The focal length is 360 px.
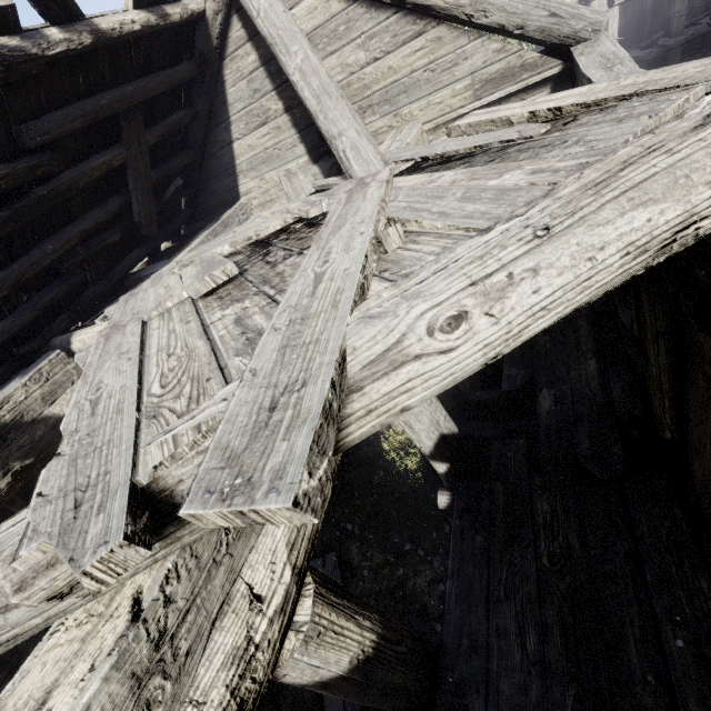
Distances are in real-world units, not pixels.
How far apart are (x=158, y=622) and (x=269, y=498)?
950mm

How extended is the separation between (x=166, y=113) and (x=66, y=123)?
7.47ft

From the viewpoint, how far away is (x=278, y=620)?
167 cm

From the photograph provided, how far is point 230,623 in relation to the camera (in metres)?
1.52

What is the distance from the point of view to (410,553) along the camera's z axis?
20.3 ft

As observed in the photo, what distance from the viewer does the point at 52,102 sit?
13.4 ft

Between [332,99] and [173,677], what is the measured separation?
4.62m

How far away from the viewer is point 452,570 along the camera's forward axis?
142 inches

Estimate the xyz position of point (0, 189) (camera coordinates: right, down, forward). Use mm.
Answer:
(-3764, -1761, 3770)

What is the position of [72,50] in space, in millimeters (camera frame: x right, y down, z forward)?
(-3010, -3247, 3785)

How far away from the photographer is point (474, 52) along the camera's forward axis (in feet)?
16.4

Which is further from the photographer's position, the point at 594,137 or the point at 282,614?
the point at 594,137

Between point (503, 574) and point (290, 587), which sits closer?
point (290, 587)

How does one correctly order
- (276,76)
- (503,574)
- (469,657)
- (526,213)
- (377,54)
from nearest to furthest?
(526,213), (469,657), (503,574), (377,54), (276,76)

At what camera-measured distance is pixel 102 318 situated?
4996mm

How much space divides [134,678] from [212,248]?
3433 mm

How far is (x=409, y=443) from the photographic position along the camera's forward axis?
24.2 feet

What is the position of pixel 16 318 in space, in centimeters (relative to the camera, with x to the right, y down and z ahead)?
(-468, -51, 491)

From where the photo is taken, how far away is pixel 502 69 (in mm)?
5043

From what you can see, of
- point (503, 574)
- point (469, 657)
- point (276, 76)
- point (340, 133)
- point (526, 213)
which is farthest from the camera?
point (276, 76)

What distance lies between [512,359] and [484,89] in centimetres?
401

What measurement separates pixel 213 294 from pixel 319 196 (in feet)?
5.11

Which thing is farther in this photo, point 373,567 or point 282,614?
point 373,567
